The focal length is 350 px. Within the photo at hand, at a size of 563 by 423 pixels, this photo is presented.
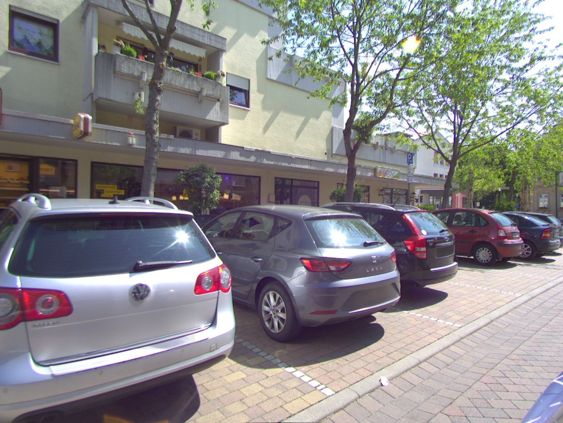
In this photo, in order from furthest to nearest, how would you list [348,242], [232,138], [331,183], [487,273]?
[331,183], [232,138], [487,273], [348,242]

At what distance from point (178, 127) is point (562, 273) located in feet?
38.3

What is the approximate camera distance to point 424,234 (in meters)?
5.45

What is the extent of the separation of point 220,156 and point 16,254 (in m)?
9.78

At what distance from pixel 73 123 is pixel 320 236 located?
7.78 metres

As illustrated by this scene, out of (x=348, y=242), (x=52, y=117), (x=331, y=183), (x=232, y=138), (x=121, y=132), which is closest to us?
(x=348, y=242)

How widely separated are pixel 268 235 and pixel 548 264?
931cm

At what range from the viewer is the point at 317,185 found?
17.8 meters

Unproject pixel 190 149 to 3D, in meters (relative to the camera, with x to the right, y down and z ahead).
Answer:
(-2.83, -1.87, 10.92)

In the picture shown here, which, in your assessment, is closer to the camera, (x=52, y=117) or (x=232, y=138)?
(x=52, y=117)

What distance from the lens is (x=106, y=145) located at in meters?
9.85

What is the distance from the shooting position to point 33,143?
10040mm

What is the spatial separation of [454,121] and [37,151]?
51.5ft

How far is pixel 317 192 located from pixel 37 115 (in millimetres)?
11863

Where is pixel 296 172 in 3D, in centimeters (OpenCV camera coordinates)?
(70, -176, 1655)

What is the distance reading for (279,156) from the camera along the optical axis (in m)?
13.2

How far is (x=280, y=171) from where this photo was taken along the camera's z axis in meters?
15.9

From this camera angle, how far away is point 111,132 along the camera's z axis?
31.0 ft

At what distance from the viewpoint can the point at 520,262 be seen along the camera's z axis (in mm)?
9903

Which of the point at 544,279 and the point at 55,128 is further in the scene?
the point at 55,128

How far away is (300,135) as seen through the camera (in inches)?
658

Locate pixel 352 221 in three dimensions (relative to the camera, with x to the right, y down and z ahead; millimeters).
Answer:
(969, 129, 4729)

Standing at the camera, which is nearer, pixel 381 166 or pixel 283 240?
pixel 283 240
